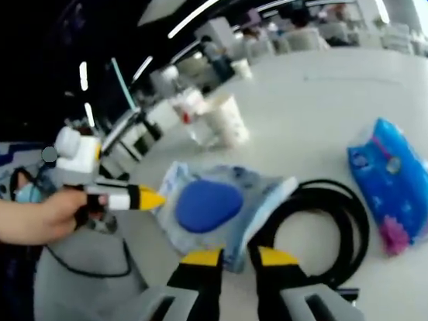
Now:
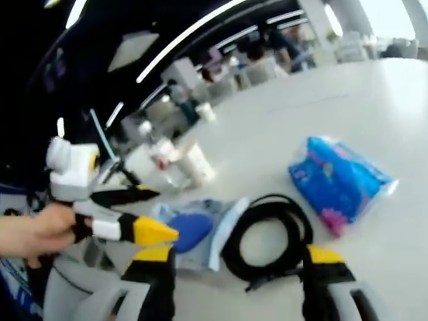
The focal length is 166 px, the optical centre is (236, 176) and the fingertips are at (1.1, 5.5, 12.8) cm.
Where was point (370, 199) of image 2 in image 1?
out of view
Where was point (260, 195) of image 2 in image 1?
[312, 177]
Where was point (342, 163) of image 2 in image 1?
[412, 163]
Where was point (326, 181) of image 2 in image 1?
[390, 180]
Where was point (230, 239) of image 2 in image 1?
[264, 227]
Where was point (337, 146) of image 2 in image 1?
[404, 139]
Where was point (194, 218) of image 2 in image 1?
[219, 188]
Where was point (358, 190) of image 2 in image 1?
[425, 203]
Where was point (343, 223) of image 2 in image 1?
[405, 242]
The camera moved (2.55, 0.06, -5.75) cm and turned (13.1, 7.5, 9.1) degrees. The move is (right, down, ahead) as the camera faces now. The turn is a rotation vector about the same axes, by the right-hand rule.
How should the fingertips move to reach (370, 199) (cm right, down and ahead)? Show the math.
Same point in image 1: out of view, so can't triangulate
Depth by eye ≈ 11.7 cm
Right of the camera ≈ 12.6 cm
Down from the camera ≈ 2.2 cm
Offset = (right, down, depth) - fingertips = (12.6, 2.2, 11.7) - (1.1, 5.5, 12.8) = (11.5, -3.3, -1.1) cm
Between the fingers? no
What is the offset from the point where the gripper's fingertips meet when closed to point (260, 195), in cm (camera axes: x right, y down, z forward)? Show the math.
Same point in image 1: (312, 177)
Lens distortion: too large to triangulate
Depth by eye ≈ 24.4 cm
Right of the camera = (x - centre x) · depth / focal length = (260 - 236) · 24.4 / 166 = 3.5 cm
Down from the camera = (y - centre y) · depth / focal length = (195 - 176) · 24.4 / 166 = 2.8 cm
Offset = (right, down, depth) - fingertips = (3.5, 2.8, 24.4) - (1.1, 5.5, 12.8) = (2.4, -2.7, 11.6) cm
Between the fingers? no
